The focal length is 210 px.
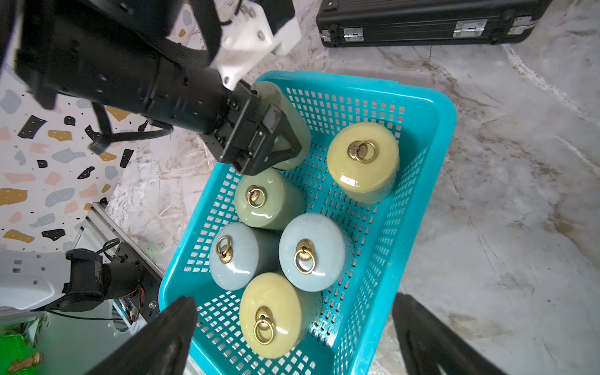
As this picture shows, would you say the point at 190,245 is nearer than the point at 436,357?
No

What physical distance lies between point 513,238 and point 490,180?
0.07 meters

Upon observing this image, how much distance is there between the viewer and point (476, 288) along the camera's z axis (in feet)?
0.79

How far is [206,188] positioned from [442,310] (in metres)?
0.33

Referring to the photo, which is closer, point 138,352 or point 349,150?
point 138,352

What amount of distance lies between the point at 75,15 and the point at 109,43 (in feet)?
0.05

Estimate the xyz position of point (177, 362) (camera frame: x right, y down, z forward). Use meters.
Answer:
(-0.047, 0.065, 0.083)

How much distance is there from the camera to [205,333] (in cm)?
26.1

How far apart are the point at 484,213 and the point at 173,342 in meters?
0.33

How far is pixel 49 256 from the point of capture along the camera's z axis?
32.7 cm

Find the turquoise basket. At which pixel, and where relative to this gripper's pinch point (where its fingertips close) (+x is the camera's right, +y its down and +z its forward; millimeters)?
[445,107], offset (144, -121, 108)

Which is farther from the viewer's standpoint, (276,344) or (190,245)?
(190,245)

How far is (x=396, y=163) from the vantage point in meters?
0.22

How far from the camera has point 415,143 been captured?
0.843 ft

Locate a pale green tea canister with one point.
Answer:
[299, 131]

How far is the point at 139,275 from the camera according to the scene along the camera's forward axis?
17.26 inches

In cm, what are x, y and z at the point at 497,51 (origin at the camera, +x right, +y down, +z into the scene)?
(28.3, -17.6, 29.3)

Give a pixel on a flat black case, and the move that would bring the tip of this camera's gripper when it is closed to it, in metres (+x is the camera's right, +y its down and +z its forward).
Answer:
[422,20], offset (0.181, -0.272, 0.205)

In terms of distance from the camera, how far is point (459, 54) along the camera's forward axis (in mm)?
312

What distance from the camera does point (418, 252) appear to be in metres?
0.27
